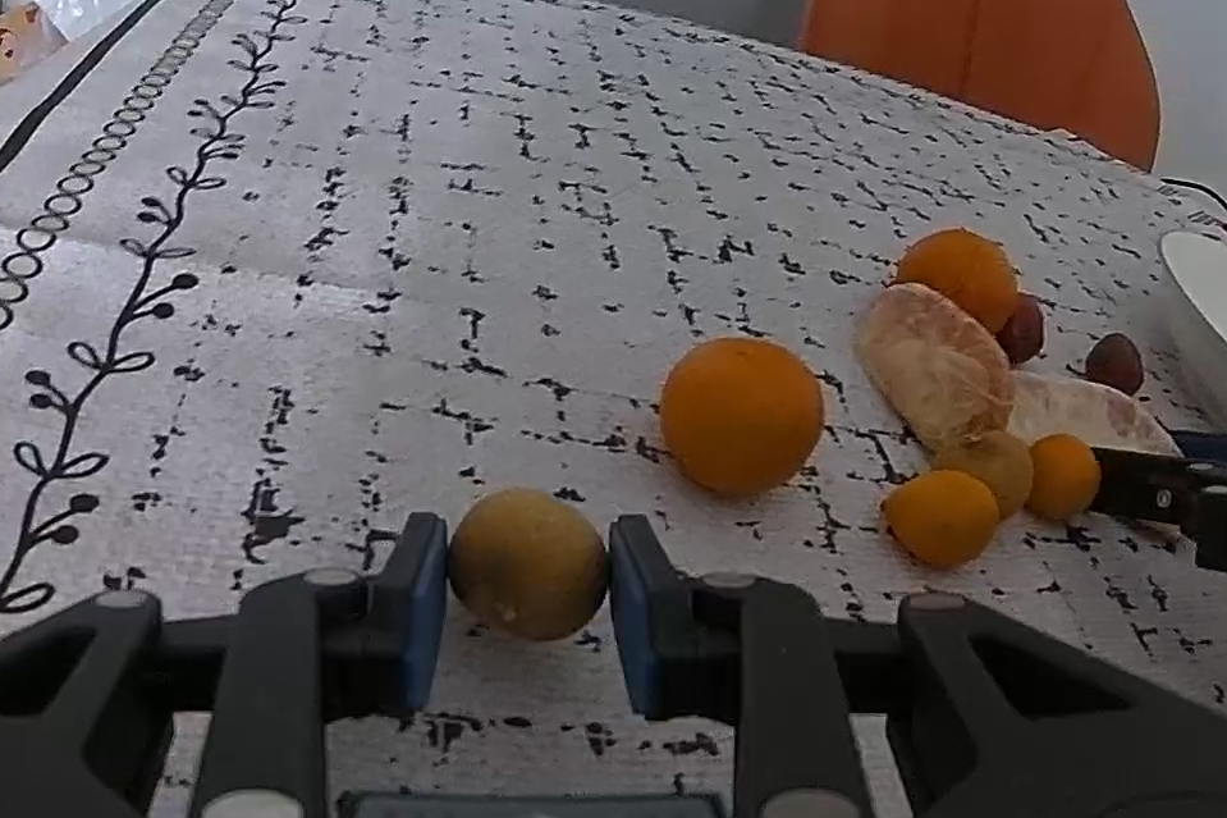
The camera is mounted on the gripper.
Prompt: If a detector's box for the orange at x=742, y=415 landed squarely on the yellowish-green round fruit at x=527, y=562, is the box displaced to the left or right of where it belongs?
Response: Left.

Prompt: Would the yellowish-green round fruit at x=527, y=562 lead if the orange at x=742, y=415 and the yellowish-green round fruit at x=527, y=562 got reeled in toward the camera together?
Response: Yes.

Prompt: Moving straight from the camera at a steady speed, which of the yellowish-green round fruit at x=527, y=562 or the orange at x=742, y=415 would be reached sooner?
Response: The yellowish-green round fruit.

